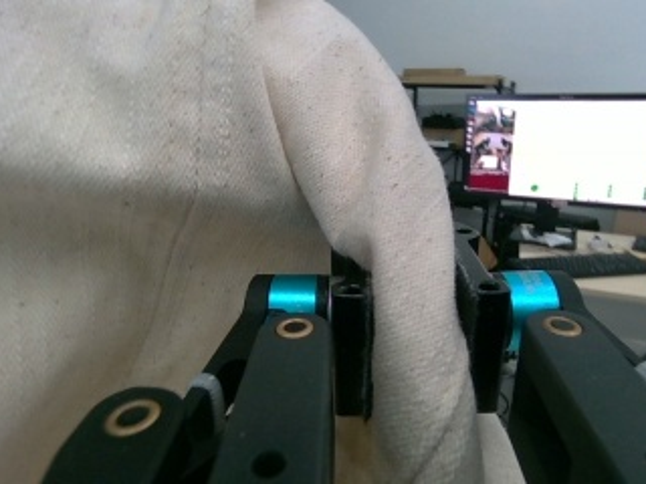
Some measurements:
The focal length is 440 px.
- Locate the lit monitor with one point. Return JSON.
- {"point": [574, 152]}
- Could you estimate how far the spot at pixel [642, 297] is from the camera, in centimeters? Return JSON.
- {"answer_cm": 108}
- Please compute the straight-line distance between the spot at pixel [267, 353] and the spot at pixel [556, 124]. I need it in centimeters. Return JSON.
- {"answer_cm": 158}
